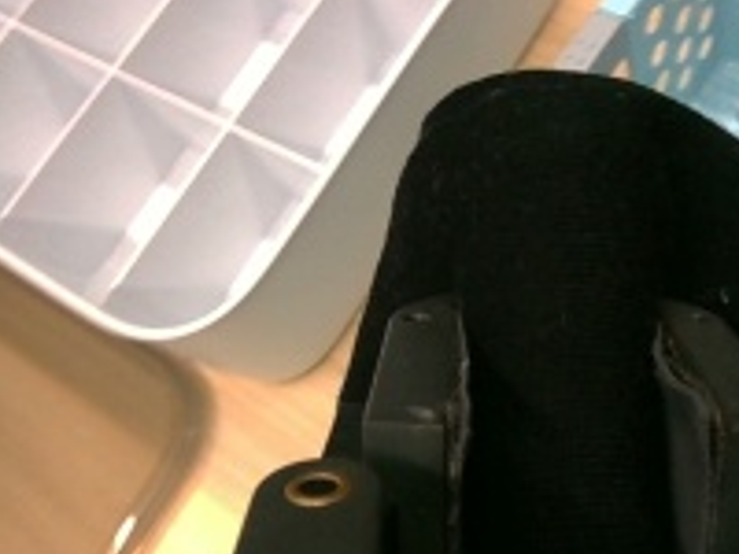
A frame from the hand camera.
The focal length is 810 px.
1. Which is nearer to us in this shot, pixel (297, 12) or pixel (485, 356)?
pixel (485, 356)
2. Could you figure out which of pixel (685, 415) and the black cloth at (622, 219) is farther away?
the black cloth at (622, 219)
3. Ranking pixel (415, 541) and pixel (1, 330) by distance from the camera, which comes out farther?
pixel (1, 330)
